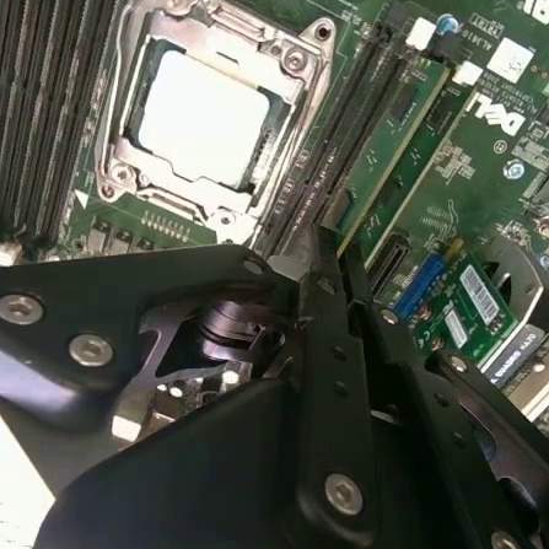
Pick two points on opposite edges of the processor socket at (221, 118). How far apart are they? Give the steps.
Physical span ~ 7.7 cm
Endpoints: (110, 94), (303, 136)
Span in pixels = sqrt((303 - 110)**2 + (136 - 94)**2) = 198 px
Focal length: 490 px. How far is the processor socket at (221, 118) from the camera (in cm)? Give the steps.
Distance from the camera = focal length * physical span / span in pixels = 490 * 7.7 / 198 = 19.1 cm
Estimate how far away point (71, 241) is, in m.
0.222
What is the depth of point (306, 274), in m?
0.135
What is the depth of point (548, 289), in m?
0.151
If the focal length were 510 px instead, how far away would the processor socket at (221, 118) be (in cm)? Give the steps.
Distance from the camera = focal length * physical span / span in pixels = 510 * 7.7 / 198 = 19.8 cm
